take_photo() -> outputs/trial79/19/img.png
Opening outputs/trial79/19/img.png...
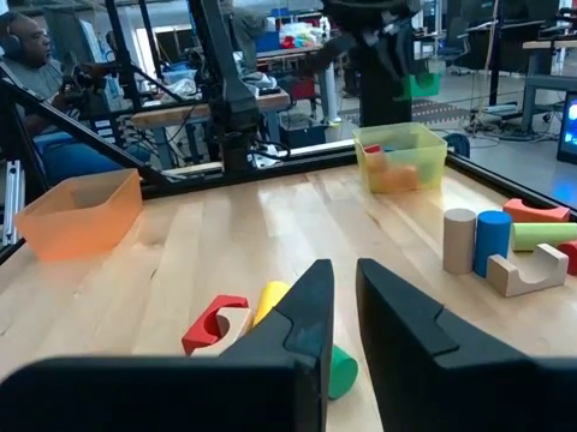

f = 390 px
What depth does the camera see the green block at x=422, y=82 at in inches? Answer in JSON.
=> {"value_in": 19.3}
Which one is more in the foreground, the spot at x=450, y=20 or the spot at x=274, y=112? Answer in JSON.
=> {"value": "spot at x=274, y=112"}
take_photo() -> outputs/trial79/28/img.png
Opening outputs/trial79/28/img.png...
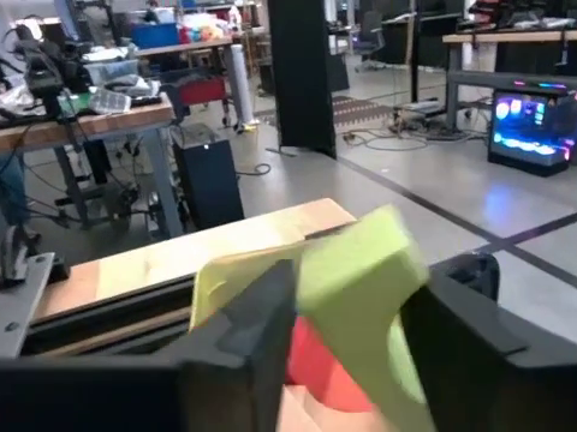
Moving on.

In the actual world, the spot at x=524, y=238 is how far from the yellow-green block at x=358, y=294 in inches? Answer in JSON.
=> {"value_in": 81.7}
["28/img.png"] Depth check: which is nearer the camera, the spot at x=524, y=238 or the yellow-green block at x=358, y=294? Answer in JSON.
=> {"value": "yellow-green block at x=358, y=294"}
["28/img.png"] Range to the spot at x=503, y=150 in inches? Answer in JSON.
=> {"value_in": 106.7}
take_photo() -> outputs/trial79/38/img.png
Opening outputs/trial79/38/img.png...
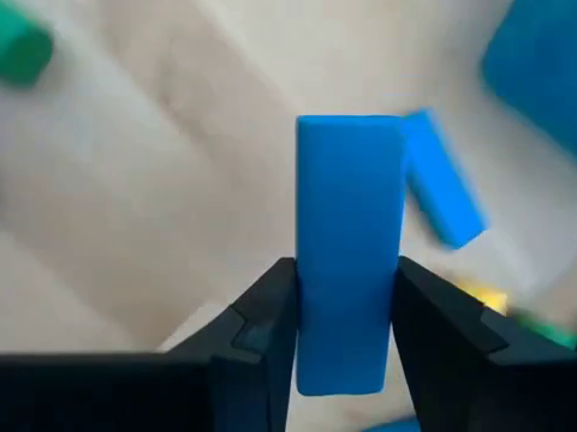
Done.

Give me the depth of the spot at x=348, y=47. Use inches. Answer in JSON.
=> {"value_in": 8.3}
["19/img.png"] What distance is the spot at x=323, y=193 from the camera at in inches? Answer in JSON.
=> {"value_in": 25.5}
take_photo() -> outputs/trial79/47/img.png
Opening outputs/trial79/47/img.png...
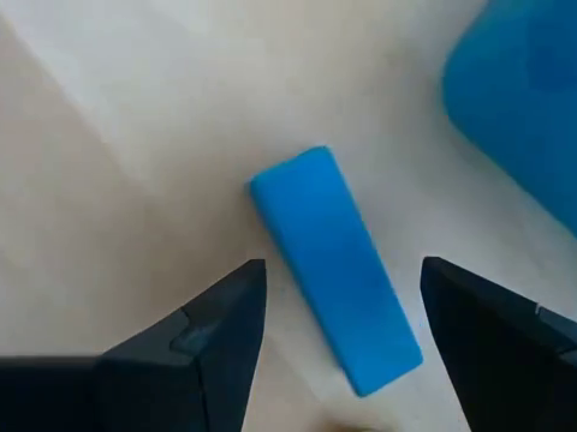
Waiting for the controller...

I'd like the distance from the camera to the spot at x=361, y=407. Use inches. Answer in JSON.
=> {"value_in": 5.5}
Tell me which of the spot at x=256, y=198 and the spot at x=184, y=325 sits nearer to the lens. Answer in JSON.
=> {"value": "spot at x=184, y=325"}
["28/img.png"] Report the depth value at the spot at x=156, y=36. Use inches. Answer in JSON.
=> {"value_in": 128.9}
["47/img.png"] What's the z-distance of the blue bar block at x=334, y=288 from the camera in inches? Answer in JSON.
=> {"value_in": 4.7}
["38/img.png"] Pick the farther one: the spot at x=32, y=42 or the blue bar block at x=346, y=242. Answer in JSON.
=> {"value": "spot at x=32, y=42"}
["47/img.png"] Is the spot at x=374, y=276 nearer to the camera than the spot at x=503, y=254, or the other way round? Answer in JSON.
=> {"value": "spot at x=374, y=276"}
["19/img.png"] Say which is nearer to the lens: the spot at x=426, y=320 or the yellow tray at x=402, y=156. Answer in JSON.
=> {"value": "spot at x=426, y=320"}
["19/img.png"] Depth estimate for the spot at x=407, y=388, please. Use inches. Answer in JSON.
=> {"value_in": 2.8}
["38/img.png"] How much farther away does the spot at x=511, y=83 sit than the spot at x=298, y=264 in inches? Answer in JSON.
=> {"value_in": 4.4}
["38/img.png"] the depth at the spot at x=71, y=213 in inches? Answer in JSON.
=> {"value_in": 7.8}
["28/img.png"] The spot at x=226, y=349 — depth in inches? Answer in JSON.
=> {"value_in": 2.4}
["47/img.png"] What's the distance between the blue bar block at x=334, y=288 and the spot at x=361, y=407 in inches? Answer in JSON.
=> {"value_in": 2.0}
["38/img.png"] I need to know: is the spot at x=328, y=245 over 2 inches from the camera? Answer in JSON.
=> {"value": true}
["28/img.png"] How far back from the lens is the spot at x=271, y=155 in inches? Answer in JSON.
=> {"value_in": 139.8}
